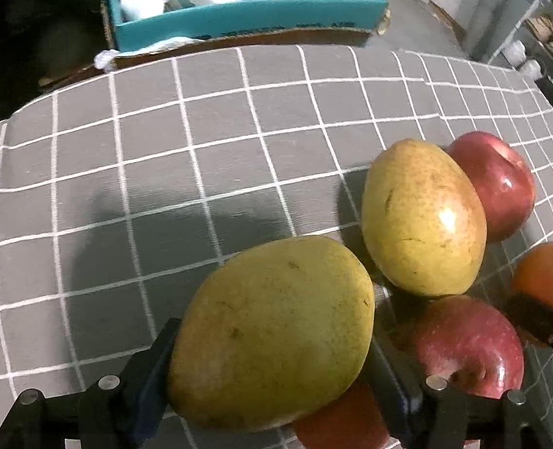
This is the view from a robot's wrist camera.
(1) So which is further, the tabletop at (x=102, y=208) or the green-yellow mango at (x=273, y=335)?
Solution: The tabletop.
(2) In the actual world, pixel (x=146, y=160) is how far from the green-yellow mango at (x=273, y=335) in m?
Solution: About 0.12 m.
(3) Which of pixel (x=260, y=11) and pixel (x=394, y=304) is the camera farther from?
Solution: Pixel (x=260, y=11).
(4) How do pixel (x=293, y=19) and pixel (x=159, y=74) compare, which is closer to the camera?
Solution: Pixel (x=159, y=74).
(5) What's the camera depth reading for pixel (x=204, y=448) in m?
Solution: About 0.11 m.
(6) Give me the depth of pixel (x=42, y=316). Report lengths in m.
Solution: About 0.10 m.
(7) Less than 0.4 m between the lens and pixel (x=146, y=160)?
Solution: Yep.
